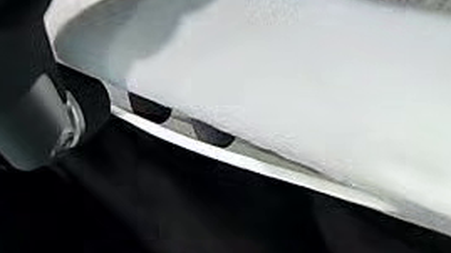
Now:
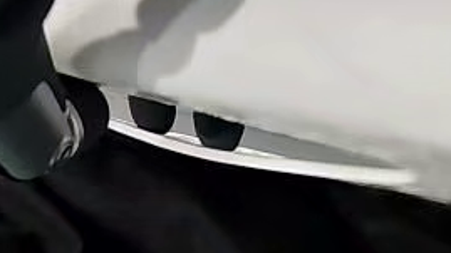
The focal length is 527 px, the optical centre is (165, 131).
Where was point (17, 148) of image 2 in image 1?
on the gripper
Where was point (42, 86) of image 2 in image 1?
on the gripper
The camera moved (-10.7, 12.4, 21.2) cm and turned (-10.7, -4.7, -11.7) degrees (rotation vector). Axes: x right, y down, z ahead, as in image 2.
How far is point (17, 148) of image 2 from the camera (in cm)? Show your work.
Match in image 1: it moves with the camera, so can't triangulate
Estimated depth ≈ 8.9 cm
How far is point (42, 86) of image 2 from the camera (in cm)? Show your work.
Match in image 1: it moves with the camera, so can't triangulate
Estimated depth ≈ 8.4 cm
